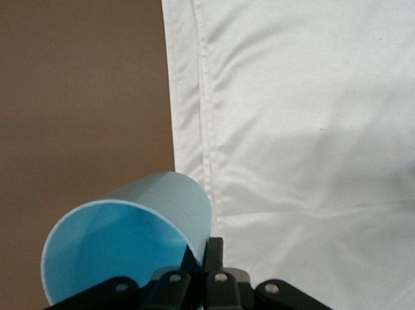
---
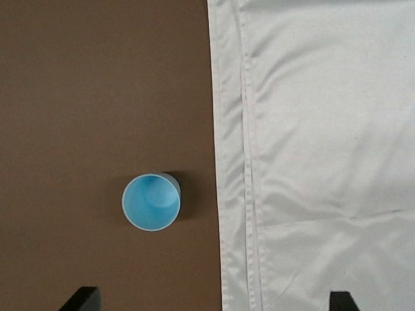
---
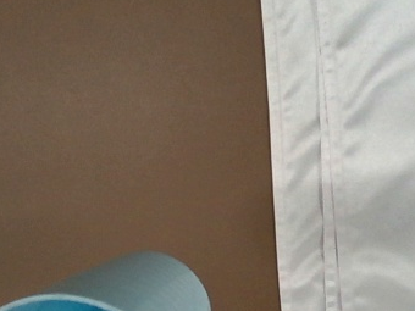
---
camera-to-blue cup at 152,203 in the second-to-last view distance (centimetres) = 59.7
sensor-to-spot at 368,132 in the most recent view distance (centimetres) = 40.6
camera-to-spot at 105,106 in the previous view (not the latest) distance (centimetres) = 59.4
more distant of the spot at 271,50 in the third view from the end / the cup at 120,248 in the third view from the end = spot at 271,50 in the third view from the end
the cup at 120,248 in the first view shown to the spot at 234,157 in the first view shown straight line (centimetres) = 27.7
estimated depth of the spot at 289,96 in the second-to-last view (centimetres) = 57.4
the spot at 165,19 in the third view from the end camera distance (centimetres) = 41.8
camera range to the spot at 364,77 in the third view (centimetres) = 40.2
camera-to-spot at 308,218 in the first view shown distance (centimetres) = 45.7
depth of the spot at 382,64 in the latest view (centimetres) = 39.9
